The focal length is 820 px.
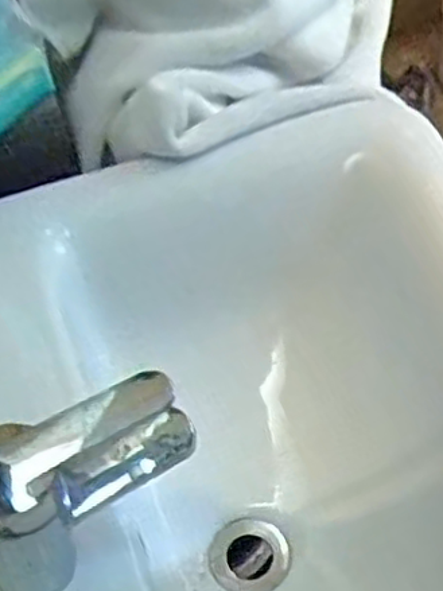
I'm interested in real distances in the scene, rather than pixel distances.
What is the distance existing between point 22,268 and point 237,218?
6.24 inches

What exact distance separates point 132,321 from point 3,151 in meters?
0.14

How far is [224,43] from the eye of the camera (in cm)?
63.4

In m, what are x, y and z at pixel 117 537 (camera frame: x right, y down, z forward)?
(-0.060, 0.138, 0.453)

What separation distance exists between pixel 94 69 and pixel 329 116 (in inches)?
6.72

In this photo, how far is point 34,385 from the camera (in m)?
0.58

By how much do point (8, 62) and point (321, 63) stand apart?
0.24m

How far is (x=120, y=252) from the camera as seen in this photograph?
0.60 metres

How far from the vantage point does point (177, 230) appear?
0.61 m

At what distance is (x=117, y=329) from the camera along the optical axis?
61.0 cm

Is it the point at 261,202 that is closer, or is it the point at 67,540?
the point at 67,540

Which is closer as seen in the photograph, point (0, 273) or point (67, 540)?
point (67, 540)

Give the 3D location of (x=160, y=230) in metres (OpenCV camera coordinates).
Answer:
(-0.042, -0.043, 0.605)

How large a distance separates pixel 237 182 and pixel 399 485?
0.25 m

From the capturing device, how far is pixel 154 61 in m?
0.62

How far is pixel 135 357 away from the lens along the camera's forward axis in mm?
623

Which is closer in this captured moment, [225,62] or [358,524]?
[358,524]

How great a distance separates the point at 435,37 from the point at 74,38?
1100mm

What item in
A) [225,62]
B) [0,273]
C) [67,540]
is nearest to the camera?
[67,540]

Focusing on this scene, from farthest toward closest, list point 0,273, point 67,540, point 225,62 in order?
point 225,62, point 0,273, point 67,540

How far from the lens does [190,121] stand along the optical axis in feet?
2.04

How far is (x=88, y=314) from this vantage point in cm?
60.3

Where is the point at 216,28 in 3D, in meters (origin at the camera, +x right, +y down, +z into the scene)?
(-0.002, -0.184, 0.627)
